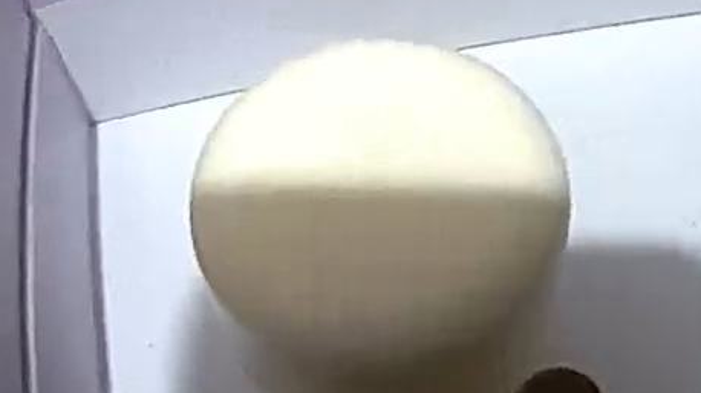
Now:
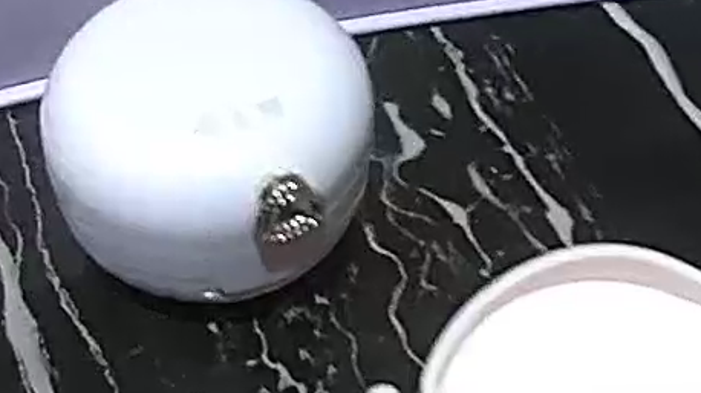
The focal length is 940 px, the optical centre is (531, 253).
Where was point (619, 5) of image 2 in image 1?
out of view
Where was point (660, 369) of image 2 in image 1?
out of view
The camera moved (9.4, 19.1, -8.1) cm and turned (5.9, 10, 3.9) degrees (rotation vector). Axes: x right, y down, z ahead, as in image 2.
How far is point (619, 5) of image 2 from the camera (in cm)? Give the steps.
Match in image 1: out of view, so can't triangulate
Depth by eye ≈ 20.8 cm
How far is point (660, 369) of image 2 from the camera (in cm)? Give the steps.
Match in image 1: out of view, so can't triangulate
Depth by eye ≈ 13.0 cm
